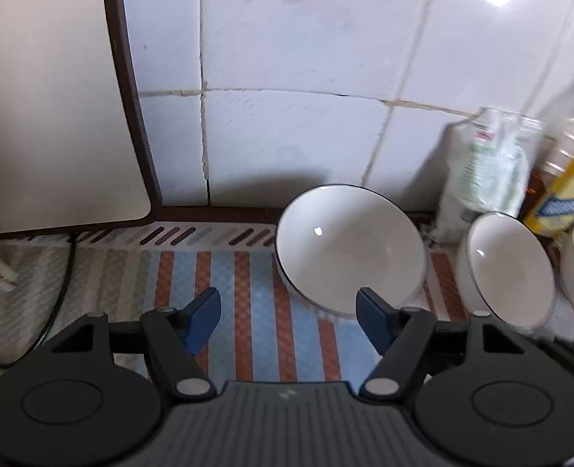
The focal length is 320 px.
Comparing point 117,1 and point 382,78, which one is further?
point 382,78

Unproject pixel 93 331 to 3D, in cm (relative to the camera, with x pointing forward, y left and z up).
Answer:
(7.8, 5.5, -2.9)

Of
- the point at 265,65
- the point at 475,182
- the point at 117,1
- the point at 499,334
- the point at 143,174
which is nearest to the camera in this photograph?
the point at 499,334

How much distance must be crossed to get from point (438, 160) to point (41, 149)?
1.179ft

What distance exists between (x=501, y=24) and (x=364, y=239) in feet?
0.73

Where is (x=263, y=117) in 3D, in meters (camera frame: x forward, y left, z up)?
(0.242, 0.018, 0.091)

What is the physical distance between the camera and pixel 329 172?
0.30 meters

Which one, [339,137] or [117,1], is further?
[339,137]

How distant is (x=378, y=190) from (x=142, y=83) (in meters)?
0.24

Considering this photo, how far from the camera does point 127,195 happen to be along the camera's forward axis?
0.818ft

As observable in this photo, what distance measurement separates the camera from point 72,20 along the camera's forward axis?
0.13 m

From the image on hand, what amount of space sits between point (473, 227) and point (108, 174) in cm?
31.6

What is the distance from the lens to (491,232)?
0.27 meters

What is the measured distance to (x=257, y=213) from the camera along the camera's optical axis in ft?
1.03

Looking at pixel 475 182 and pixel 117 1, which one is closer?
pixel 117 1

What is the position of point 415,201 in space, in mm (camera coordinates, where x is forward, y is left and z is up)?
(338, -143, 35)

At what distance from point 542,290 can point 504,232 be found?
0.241 ft

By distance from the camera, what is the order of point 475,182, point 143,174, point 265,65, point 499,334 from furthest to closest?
point 475,182 → point 143,174 → point 265,65 → point 499,334

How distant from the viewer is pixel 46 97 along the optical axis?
0.16 m

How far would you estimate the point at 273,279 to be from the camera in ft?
0.89

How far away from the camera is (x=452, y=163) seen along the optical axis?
277 mm

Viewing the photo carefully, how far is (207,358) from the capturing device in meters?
0.22

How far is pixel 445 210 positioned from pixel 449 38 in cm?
17.3
